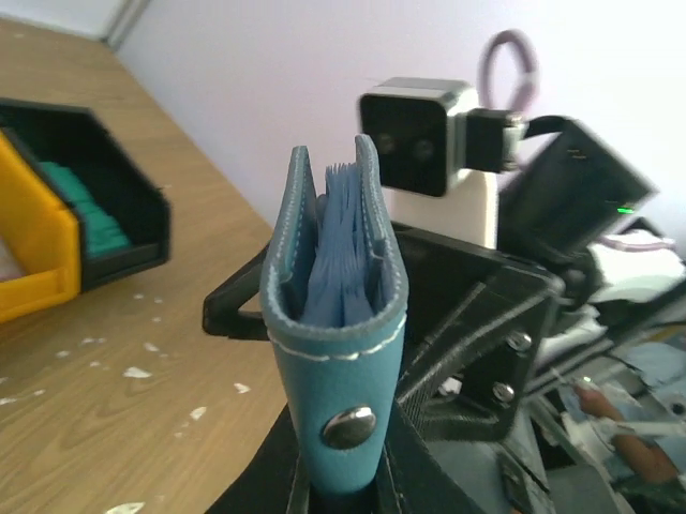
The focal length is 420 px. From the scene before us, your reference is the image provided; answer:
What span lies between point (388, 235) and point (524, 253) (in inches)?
7.45

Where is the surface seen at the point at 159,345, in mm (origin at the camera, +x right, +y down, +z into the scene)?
(-185, 85, 425)

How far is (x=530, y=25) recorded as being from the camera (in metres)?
0.623

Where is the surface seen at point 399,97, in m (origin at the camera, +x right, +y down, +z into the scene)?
(0.023, -0.065, 0.166)

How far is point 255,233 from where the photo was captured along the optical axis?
712 millimetres

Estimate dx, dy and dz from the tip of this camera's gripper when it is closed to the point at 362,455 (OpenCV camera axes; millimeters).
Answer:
(2, -8, -39)

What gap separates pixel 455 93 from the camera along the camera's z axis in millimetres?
158

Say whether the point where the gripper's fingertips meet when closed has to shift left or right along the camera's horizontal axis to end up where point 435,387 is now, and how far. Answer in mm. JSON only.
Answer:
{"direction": "right", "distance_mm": 26}

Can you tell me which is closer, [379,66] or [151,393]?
[151,393]

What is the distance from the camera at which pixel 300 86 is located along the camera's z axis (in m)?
0.728

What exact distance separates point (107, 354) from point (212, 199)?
1.153 feet

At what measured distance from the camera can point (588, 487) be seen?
0.929m

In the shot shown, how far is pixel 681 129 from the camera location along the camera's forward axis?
62.0cm

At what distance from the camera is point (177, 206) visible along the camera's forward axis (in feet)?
1.950

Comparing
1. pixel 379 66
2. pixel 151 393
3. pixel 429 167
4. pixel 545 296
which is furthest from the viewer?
pixel 379 66

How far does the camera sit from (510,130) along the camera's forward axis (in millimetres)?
161

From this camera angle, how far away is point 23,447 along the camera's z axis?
28.9 cm

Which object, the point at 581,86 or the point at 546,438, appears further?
the point at 546,438

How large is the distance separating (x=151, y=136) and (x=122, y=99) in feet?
0.262

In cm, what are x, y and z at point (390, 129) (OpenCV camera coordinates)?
(2.1, -5.5, 17.5)

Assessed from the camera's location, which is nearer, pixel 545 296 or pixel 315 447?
pixel 315 447

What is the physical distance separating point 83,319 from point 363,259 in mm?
400

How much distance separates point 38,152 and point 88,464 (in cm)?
31.8

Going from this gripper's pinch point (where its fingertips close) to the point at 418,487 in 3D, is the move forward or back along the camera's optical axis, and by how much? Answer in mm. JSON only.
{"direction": "back", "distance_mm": 41}

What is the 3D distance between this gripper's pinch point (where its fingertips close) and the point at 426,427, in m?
0.045

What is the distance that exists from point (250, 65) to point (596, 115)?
574 mm

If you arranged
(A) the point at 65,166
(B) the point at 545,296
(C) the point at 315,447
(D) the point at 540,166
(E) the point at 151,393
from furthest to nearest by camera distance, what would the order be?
(A) the point at 65,166
(E) the point at 151,393
(D) the point at 540,166
(B) the point at 545,296
(C) the point at 315,447
